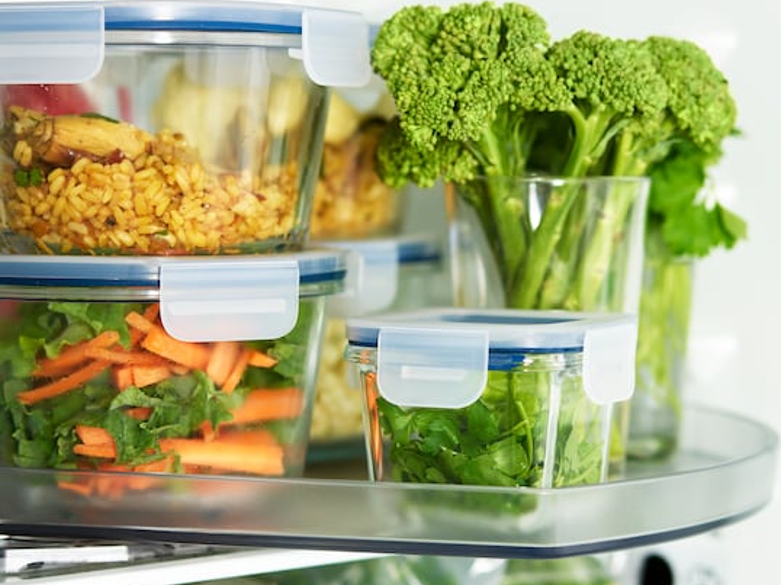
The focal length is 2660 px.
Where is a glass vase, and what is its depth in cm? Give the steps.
Pixel: (550, 251)
Opposite edges: (466, 182), (635, 312)
Span in the image = sqrt((635 - 466)^2 + (312 - 182)^2) = 213 px
True span ≈ 9.7 cm
Distance = focal length * true span / span in the image = 2660 * 9.7 / 213 = 121.1 cm
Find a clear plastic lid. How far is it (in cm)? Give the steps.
Pixel: (491, 346)
Opposite edges: (349, 354), (633, 349)
Span in the image = sqrt((633 - 349)^2 + (354 - 349)^2) = 284 px
True span ≈ 12.1 cm
Distance = focal length * true span / span in the image = 2660 * 12.1 / 284 = 113.3 cm
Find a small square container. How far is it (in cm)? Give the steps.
Pixel: (492, 394)
Opposite edges: (365, 397), (632, 391)
Span in the image = sqrt((632 - 365)^2 + (397 - 391)^2) = 267 px
True span ≈ 11.3 cm
Distance = focal length * true span / span in the image = 2660 * 11.3 / 267 = 112.6 cm
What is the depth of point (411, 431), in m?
1.139
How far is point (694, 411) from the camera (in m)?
1.325
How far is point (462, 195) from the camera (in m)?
1.229
